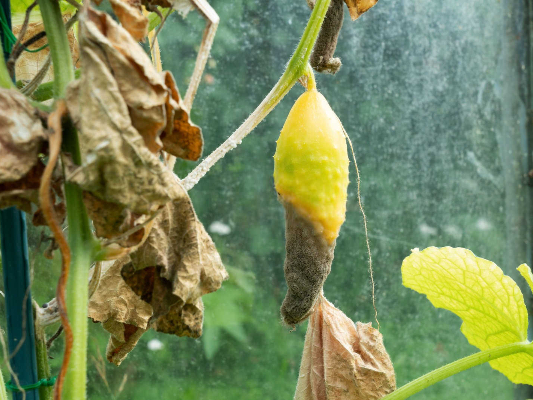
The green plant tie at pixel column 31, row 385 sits 0.295 meters from the camera.
